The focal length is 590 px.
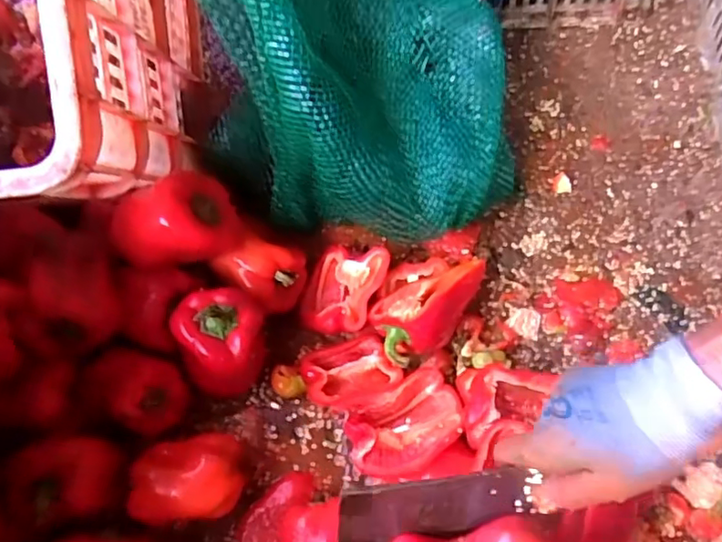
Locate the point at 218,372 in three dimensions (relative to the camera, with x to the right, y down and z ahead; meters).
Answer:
(-0.120, 0.088, 0.516)

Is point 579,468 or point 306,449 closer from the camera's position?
point 579,468

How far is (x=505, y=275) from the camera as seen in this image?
617 mm

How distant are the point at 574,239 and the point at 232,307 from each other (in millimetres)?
367

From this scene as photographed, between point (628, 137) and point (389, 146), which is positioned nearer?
point (389, 146)

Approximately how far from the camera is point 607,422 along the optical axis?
0.318 m

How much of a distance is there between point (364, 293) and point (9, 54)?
447 mm

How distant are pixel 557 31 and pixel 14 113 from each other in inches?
24.12

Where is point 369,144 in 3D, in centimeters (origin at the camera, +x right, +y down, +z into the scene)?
(1.0, -11.1, 53.7)

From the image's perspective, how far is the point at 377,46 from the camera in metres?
0.587

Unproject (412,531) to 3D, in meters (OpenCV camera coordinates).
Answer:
(0.033, 0.163, 0.356)

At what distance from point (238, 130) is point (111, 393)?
0.922 feet

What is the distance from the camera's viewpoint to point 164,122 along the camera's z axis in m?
0.579

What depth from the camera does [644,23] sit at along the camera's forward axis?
732 mm

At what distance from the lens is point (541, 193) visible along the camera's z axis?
65.6cm

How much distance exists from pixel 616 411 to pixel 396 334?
24.6cm

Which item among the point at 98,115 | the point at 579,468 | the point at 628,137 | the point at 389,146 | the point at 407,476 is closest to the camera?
the point at 579,468

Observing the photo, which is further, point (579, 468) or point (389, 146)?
point (389, 146)

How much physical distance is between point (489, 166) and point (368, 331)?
201 millimetres

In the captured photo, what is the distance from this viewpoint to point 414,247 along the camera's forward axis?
2.106 feet

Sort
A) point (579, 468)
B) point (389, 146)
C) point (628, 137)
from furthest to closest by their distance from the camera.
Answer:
point (628, 137)
point (389, 146)
point (579, 468)

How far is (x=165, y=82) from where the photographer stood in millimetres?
578

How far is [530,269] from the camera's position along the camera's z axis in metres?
0.619
